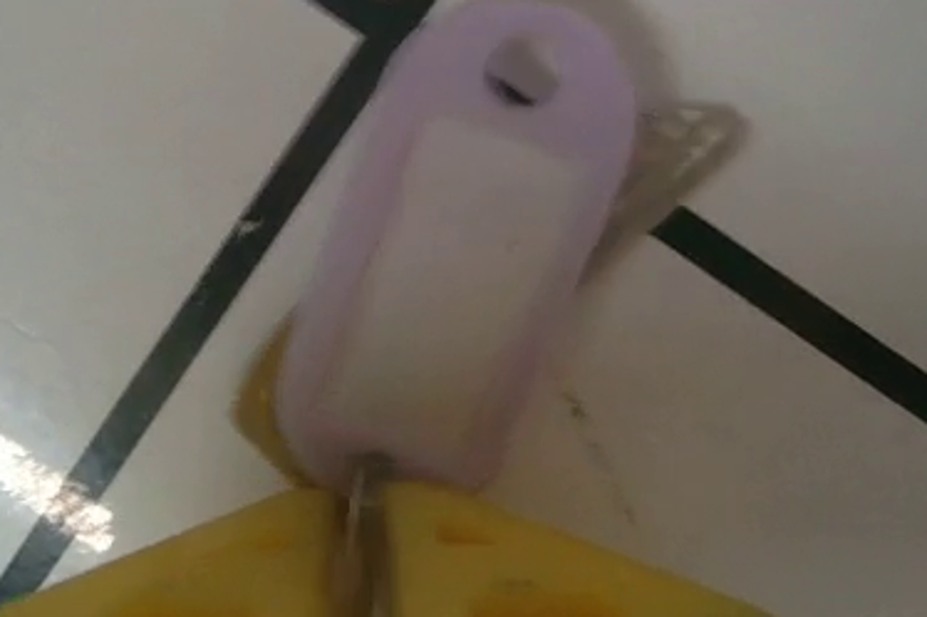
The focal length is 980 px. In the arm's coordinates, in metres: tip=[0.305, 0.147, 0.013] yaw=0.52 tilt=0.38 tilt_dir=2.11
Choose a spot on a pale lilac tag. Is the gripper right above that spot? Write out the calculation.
Pale lilac tag: at (459, 253)
Spot straight below the gripper: (360, 522)
Offset right in the image ≈ 0.010 m
Offset up in the image ≈ 0.027 m
Image right, in the arm's axes = (cos(yaw), sin(yaw)) = (cos(0.52), sin(0.52)) = (0.868, 0.497)
Image up, in the arm's axes = (-sin(yaw), cos(yaw)) = (-0.497, 0.868)
Move = offset right × image right + offset up × image up = 0.010 × (0.868, 0.497) + 0.027 × (-0.497, 0.868) = (-0.005, 0.028) m
New position = tip + move = (0.305, 0.147) + (-0.005, 0.028) = (0.300, 0.175) m
Length of the move = √((-0.005)² + 0.028²) = 0.028 m
Lined up (within 0.02 m)? 0.028 ≥ 0.02, so no
